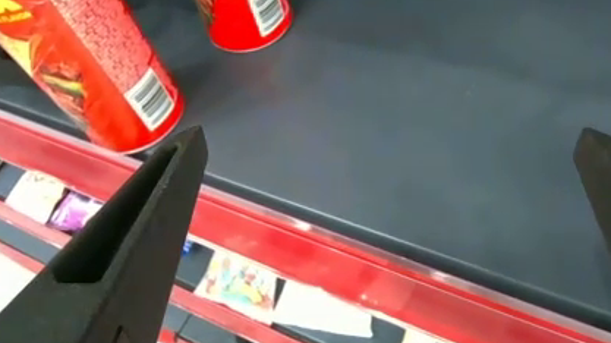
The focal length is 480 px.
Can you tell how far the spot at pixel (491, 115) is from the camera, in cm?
27.5 centimeters
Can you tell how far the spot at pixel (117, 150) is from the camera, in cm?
31.9 centimeters
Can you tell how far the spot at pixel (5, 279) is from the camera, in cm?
136.6 centimeters
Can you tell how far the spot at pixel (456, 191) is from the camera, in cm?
25.0 centimeters
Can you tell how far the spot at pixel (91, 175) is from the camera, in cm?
34.7 centimeters
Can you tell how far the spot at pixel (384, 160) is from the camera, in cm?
27.3 centimeters
